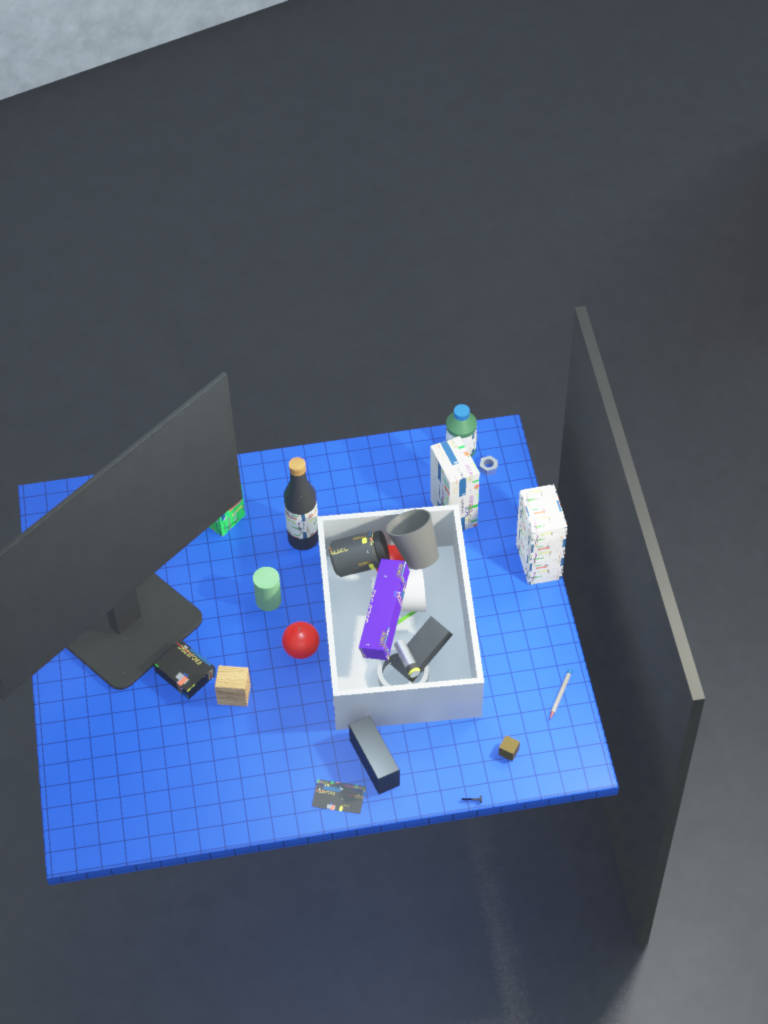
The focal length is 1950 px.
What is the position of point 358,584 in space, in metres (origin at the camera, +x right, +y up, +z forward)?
(-0.047, -0.135, 3.621)

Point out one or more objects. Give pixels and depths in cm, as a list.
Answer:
- jar (358, 553): 352.3 cm
- battery (407, 658): 345.0 cm

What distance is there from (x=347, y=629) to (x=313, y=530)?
204 mm

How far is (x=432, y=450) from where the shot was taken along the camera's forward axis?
3.596m

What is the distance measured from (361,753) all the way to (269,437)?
4.876 feet

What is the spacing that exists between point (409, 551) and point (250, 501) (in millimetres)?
397

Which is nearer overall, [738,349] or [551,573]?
[551,573]

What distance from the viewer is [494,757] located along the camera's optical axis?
340.9 centimetres

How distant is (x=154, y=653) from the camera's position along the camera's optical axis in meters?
3.533

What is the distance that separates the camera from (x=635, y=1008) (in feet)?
12.674

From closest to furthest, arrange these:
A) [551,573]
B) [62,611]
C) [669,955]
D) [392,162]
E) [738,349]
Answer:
[62,611]
[551,573]
[669,955]
[738,349]
[392,162]

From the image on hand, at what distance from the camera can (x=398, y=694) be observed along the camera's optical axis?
3365 mm

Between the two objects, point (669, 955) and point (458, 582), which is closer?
point (458, 582)

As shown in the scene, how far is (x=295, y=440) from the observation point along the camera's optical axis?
185.34 inches

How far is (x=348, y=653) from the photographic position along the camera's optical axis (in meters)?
3.534

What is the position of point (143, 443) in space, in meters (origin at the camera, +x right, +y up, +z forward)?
(-0.399, 0.114, 3.231)

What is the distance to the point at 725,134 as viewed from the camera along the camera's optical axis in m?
5.298

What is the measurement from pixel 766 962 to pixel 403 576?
115.7 centimetres
